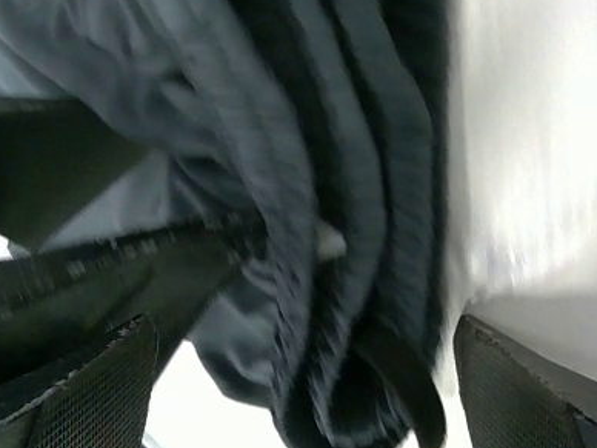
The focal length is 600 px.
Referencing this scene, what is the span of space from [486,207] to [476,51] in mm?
31

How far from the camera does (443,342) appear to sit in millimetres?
148

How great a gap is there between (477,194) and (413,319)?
34 mm

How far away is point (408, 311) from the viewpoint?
0.139m

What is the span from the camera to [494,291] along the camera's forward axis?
0.130m

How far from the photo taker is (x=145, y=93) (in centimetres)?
19.0

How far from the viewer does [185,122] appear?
0.604ft

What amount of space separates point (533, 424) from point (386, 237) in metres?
0.053

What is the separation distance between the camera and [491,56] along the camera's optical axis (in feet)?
0.357

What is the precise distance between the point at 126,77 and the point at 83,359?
0.115 metres

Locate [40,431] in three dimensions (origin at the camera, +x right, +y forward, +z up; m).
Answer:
(-0.035, 0.080, -0.028)

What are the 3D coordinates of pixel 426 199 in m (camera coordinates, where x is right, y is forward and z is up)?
(0.026, 0.124, 0.005)

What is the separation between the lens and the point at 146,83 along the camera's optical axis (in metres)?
0.188

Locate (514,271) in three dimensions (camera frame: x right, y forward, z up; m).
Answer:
(0.045, 0.124, -0.010)

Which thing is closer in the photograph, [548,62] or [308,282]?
[548,62]

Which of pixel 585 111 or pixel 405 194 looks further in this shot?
pixel 405 194

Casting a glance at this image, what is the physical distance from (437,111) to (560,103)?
2.6 centimetres

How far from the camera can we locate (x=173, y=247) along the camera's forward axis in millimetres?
152

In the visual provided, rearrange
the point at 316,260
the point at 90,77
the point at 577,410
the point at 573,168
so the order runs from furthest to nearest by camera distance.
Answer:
the point at 90,77, the point at 316,260, the point at 573,168, the point at 577,410

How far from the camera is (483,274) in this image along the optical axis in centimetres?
13.1

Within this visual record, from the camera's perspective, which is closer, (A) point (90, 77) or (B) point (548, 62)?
(B) point (548, 62)

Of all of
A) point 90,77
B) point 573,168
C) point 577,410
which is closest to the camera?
point 577,410

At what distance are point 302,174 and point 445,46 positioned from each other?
0.124ft
